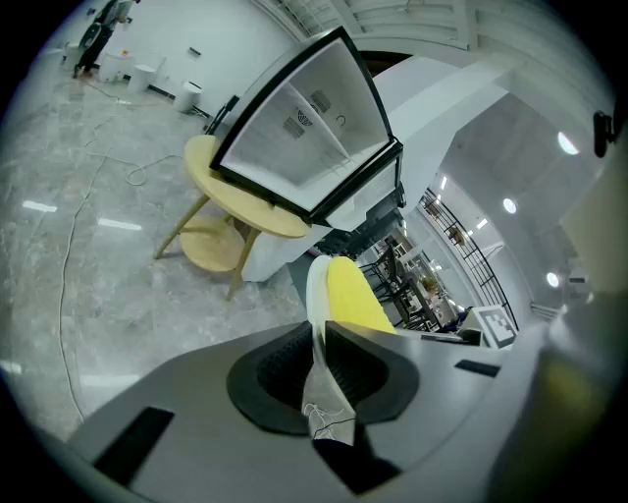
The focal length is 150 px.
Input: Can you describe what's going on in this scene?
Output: A wide fisheye view shows a bright indoor space with a shiny grey tiled floor, a loose cable running across it and lights on the ceiling. A light wooden side table stands near a large white, black-edged box-like object with an open interior. Dark furniture and a railing are visible farther back, and the gripper fills the bottom of the view.
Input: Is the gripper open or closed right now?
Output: It looks closed or nearly closed.
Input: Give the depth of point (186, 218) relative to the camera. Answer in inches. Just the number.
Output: 21.0
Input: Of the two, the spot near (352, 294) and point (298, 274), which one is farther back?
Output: point (298, 274)
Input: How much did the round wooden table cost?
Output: Can't tell from the photo.
